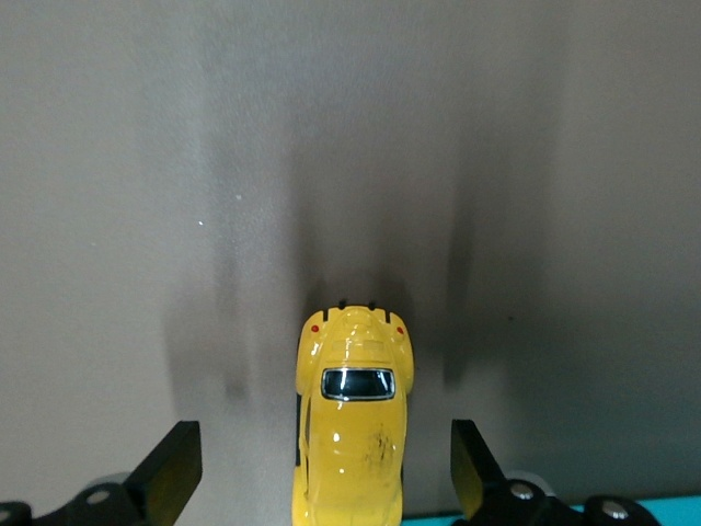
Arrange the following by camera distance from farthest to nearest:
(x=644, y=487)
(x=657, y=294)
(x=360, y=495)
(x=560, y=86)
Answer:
(x=644, y=487) → (x=657, y=294) → (x=560, y=86) → (x=360, y=495)

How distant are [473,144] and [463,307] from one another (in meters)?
0.06

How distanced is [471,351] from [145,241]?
0.450ft

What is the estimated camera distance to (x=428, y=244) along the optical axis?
167 millimetres

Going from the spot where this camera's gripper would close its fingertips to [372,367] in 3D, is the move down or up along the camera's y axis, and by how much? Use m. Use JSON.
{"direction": "up", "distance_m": 0.030}

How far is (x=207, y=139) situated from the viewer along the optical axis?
0.15 m

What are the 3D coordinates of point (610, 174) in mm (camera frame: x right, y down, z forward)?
(101, -37, 165)

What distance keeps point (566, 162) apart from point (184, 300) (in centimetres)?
15.7

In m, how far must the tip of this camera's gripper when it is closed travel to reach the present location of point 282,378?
0.03

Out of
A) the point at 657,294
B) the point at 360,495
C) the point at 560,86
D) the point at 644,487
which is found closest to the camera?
the point at 360,495

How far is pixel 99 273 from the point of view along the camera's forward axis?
16.0 centimetres

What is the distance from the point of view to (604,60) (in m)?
0.15

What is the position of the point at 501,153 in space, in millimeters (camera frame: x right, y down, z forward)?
(56, -43, 160)

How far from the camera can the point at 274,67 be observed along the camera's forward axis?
5.81 inches

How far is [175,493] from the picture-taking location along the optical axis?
5.09 inches

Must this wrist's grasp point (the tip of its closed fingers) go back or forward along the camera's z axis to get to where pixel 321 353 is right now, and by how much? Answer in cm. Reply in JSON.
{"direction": "back", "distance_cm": 2.0}

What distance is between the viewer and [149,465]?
4.70 inches

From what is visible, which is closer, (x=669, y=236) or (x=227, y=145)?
(x=227, y=145)

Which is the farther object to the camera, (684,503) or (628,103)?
(684,503)

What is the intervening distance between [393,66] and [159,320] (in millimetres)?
130

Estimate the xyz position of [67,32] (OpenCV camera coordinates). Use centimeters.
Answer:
(-9.5, -7.8, 14.0)

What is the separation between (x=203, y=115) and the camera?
0.490 feet

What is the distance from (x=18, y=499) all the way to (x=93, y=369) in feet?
0.23

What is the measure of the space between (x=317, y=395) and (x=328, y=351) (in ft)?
0.05

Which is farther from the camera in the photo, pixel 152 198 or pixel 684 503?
pixel 684 503

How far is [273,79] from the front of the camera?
148 millimetres

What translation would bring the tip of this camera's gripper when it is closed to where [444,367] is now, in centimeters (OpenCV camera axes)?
(4.9, -2.0, 1.6)
